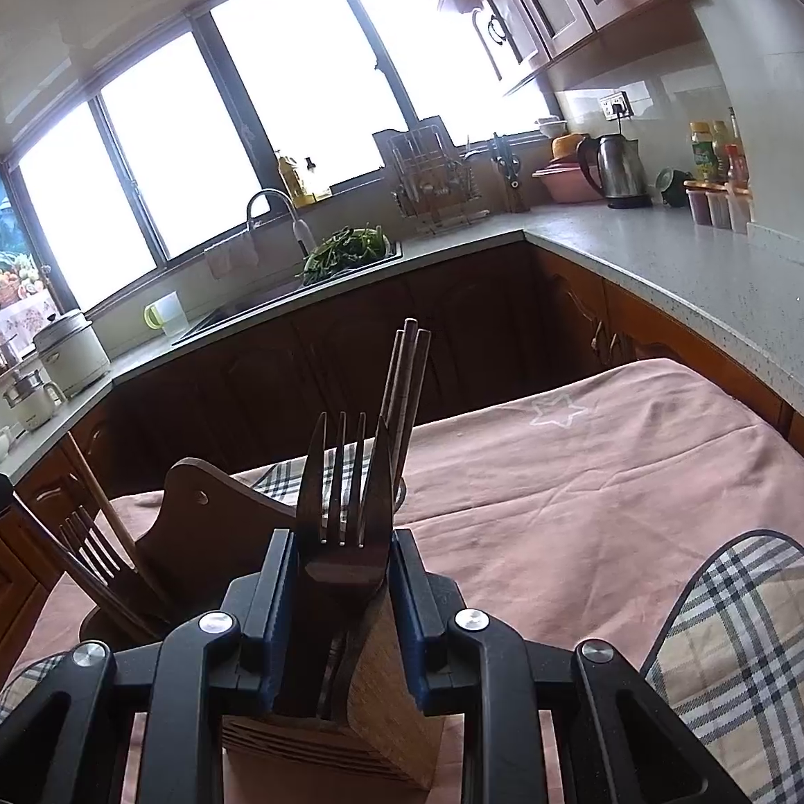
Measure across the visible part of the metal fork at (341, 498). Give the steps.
True span ≈ 2.7 cm
Opposite edges: (299, 492), (392, 507)
Apparent span = √((392 - 299)² + (507 - 492)²) = 94 px
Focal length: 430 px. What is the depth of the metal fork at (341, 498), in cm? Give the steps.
Distance = focal length × true span / apparent span = 430 × 2.7 / 94 = 12.4 cm
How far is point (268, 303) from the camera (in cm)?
126.6
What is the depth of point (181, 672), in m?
0.062
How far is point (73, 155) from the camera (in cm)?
158.6
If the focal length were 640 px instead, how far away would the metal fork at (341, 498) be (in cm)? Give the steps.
Distance = focal length × true span / apparent span = 640 × 2.7 / 94 = 18.4 cm
